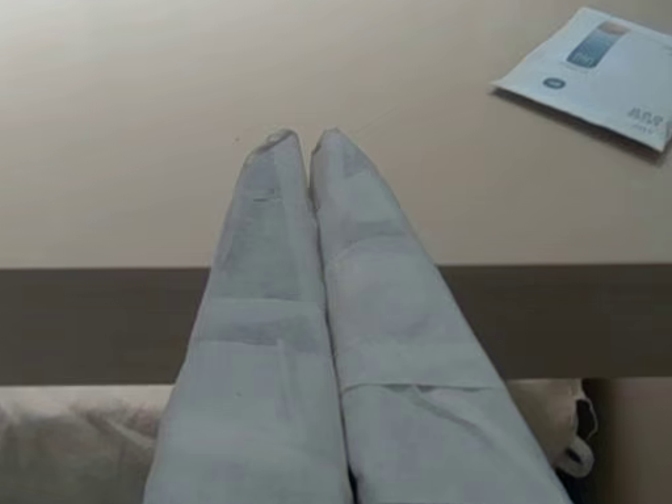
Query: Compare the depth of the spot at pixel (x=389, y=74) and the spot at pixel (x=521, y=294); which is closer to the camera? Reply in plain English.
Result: the spot at pixel (x=521, y=294)
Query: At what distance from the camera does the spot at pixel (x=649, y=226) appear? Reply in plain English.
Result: It's about 16.9 inches away.
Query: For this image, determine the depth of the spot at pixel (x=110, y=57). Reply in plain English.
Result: Close to 19.4 inches.
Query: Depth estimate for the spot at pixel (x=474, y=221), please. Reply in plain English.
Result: It's about 16.5 inches away.
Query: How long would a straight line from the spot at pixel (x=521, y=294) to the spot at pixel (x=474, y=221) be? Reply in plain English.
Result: I get 1.6 inches.
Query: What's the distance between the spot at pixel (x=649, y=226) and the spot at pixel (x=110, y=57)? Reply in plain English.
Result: Close to 12.1 inches.
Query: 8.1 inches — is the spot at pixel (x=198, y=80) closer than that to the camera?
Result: no
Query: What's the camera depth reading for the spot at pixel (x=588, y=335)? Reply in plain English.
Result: Looks like 17.4 inches.
